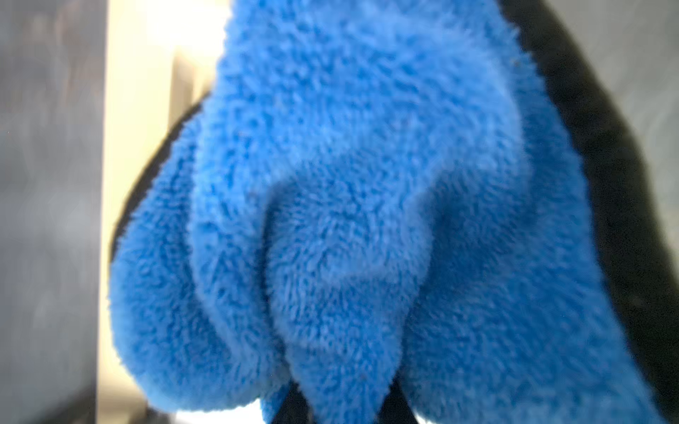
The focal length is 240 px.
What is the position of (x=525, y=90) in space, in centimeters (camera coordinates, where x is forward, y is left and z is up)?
(6.3, -5.0, 3.0)

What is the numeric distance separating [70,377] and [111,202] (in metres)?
0.092

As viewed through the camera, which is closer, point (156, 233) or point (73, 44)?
point (156, 233)

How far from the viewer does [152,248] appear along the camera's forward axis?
2.62 inches

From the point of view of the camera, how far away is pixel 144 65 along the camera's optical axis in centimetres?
9.5

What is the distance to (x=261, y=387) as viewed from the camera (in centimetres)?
7.0

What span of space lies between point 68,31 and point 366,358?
0.155 metres

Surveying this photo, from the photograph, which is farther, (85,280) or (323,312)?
(85,280)

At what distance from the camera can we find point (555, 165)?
2.47 inches

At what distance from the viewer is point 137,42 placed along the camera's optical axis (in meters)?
0.093

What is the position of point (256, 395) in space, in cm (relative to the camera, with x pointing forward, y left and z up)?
(7.1, 2.4, -5.2)

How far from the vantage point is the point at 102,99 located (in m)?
0.098

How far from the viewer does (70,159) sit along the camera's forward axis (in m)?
0.102

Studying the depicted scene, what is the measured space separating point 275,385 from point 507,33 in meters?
0.112

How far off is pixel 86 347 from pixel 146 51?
135 mm

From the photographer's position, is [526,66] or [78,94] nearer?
[526,66]

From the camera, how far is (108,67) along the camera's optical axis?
3.74 inches

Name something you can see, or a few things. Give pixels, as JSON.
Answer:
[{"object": "cloth", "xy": [349, 184]}]
